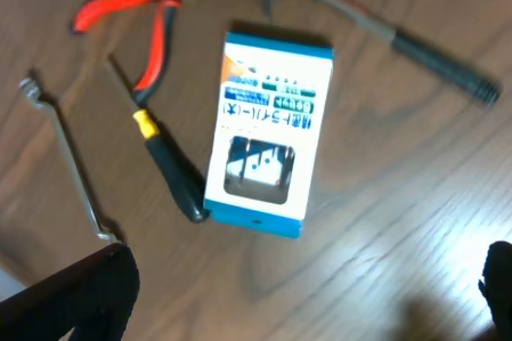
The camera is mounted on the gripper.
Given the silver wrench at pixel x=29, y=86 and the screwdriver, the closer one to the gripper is the screwdriver.
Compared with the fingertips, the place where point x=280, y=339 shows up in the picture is lower.
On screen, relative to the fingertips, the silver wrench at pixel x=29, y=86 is higher.
